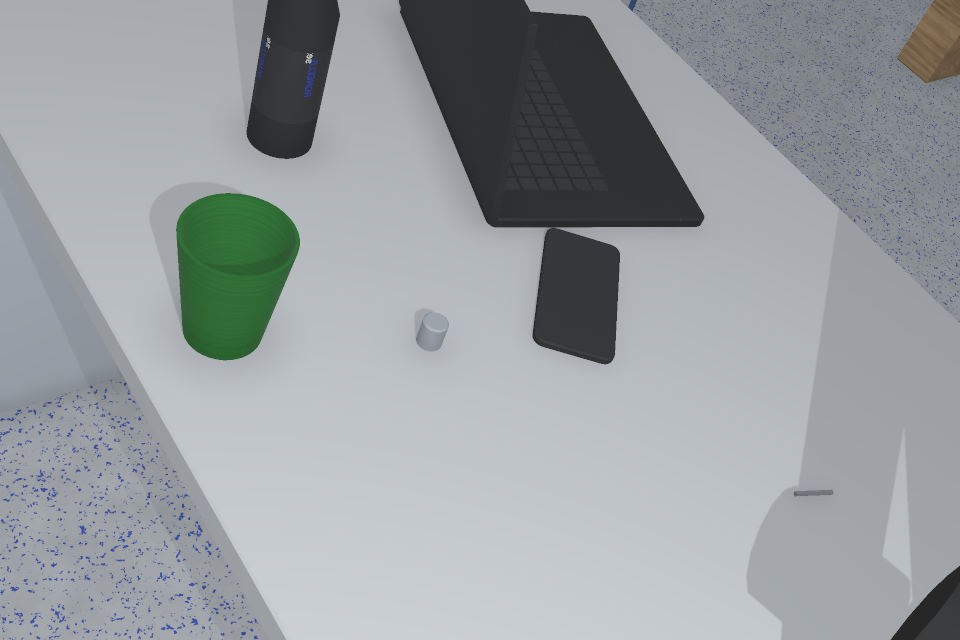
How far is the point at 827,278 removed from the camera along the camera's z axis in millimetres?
1120

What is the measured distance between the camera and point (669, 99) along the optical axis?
1.263m

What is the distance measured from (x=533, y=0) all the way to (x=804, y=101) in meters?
1.570

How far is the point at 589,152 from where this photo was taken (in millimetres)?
1131

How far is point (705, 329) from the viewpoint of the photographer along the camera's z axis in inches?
40.07

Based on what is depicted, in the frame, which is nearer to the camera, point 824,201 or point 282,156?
point 282,156

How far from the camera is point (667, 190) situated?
1.124 meters

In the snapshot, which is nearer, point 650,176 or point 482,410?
point 482,410

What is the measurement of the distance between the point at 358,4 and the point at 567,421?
1.856 ft

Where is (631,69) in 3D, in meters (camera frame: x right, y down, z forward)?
(0.172, -0.285, 1.284)

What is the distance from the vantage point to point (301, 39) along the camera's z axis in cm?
92.5

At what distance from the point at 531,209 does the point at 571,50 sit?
29.0 cm

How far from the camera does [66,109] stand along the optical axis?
3.217 feet

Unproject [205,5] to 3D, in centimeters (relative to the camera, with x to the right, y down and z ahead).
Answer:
(-27.7, -31.7, 114.0)

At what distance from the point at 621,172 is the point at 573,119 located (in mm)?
84

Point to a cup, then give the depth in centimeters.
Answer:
[234,248], 84.7 centimeters

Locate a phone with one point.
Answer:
(577, 296)

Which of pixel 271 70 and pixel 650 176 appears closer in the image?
pixel 271 70

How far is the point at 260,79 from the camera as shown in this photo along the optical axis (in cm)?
96.9
